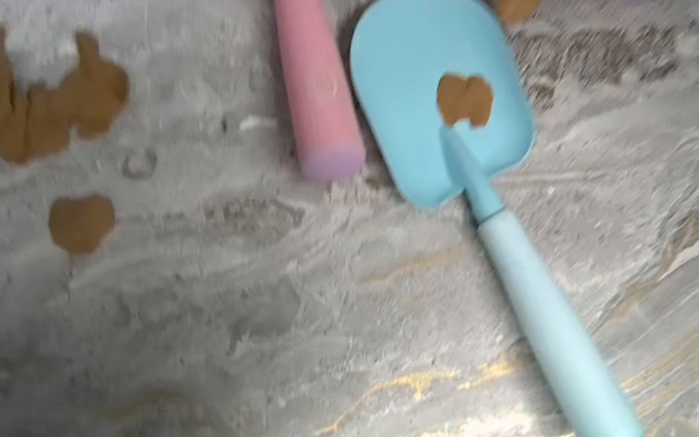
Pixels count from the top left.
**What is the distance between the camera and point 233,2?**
Approx. 9.4 inches.

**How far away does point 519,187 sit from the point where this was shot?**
Approx. 9.2 inches.

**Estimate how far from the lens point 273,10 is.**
Approx. 9.4 inches.

